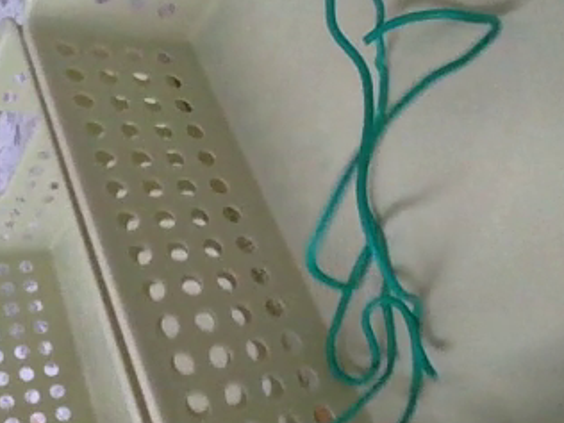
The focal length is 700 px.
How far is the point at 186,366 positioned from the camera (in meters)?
0.236

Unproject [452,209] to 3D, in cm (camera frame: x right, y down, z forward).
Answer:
(5.5, -0.1, 22.9)

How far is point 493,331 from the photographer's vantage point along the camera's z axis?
218 mm

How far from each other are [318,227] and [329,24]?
76 mm

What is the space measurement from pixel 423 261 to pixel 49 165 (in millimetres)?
256

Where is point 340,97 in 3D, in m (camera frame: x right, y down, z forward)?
(0.022, -0.043, 0.267)

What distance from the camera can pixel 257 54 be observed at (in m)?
0.303

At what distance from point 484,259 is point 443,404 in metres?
0.052

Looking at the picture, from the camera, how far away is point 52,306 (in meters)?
0.456

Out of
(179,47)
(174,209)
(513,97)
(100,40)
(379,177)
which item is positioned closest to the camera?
(513,97)

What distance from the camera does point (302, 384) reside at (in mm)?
261

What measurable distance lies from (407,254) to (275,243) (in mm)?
65

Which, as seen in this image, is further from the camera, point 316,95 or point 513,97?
point 316,95

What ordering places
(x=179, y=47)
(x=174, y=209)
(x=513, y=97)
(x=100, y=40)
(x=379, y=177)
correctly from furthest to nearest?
(x=179, y=47) > (x=100, y=40) > (x=174, y=209) > (x=379, y=177) > (x=513, y=97)

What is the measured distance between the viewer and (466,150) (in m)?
0.225

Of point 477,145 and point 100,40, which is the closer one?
point 477,145

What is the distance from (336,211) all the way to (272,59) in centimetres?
7.4

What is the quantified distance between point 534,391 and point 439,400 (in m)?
0.036

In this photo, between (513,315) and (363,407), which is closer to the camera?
(513,315)

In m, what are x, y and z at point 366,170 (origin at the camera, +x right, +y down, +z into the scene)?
(0.031, -0.015, 0.254)

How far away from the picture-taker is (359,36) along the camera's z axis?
25.9cm

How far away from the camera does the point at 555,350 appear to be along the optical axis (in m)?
0.203

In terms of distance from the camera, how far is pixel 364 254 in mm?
254
